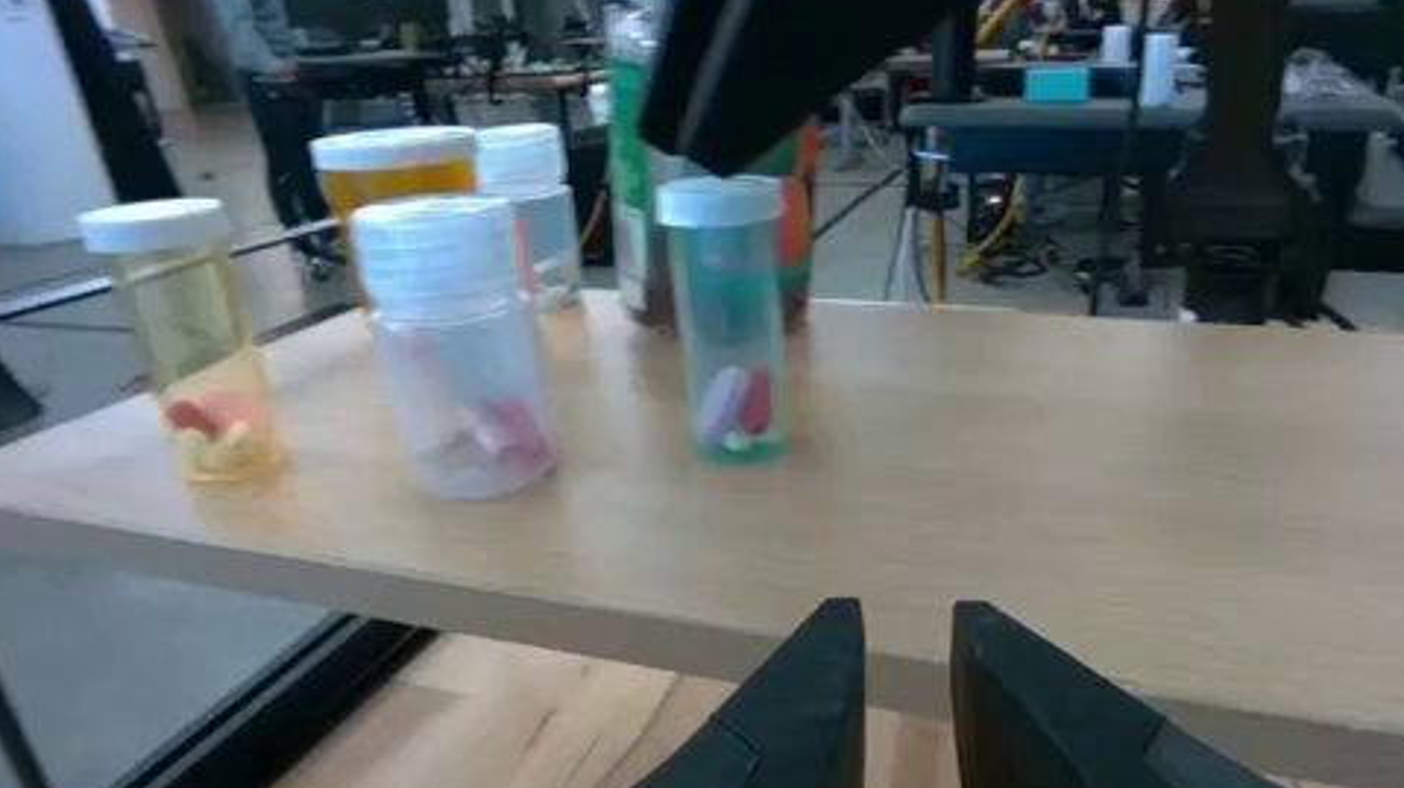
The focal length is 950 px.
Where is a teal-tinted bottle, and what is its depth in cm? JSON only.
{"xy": [722, 335], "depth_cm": 21.0}
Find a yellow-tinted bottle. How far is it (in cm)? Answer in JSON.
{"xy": [186, 335], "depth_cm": 21.1}
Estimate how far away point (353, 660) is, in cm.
38.0
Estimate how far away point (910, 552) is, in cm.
18.3
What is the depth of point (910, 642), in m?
0.156
